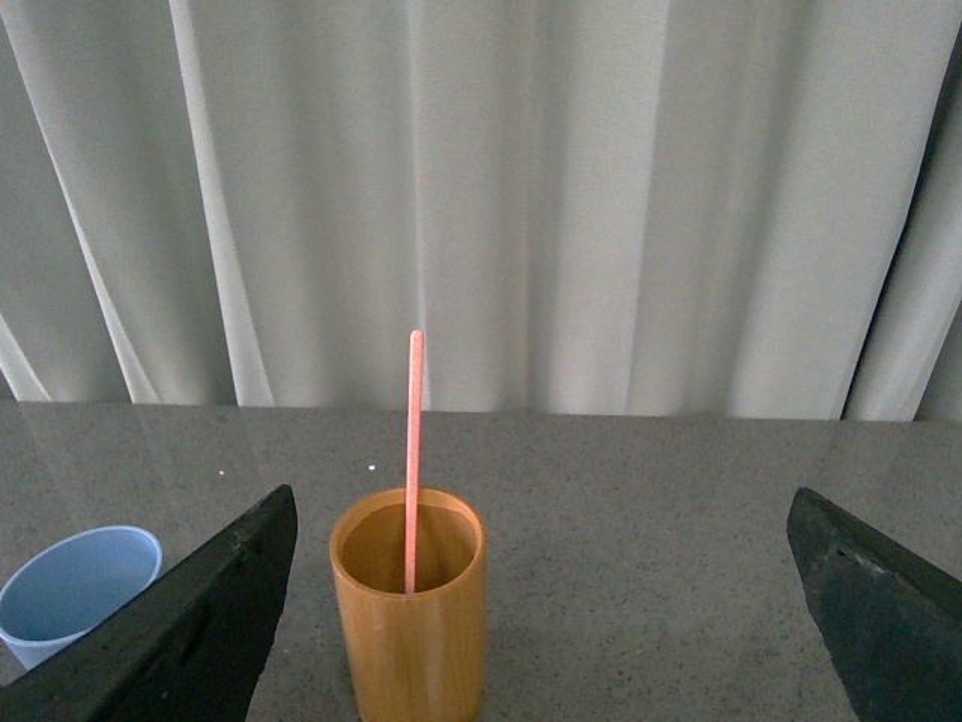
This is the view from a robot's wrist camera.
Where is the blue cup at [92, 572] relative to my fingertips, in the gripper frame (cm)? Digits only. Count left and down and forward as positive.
[24.2, 21.4, 16.9]
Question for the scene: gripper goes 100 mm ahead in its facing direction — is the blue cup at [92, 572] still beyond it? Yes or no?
yes
